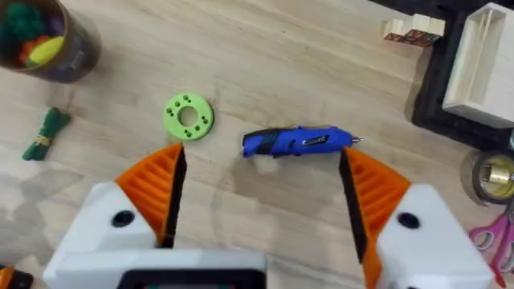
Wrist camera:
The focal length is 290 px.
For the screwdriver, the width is 5.1 centimetres.
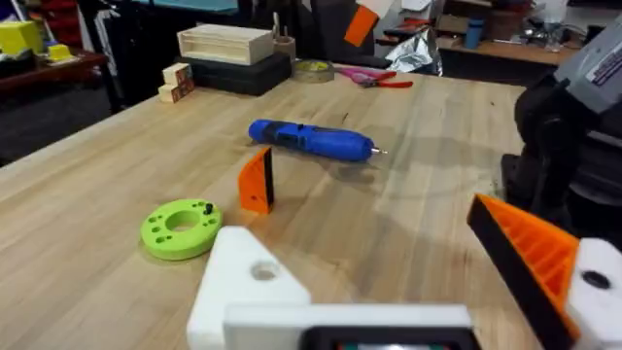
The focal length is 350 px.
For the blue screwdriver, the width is 4.5 centimetres.
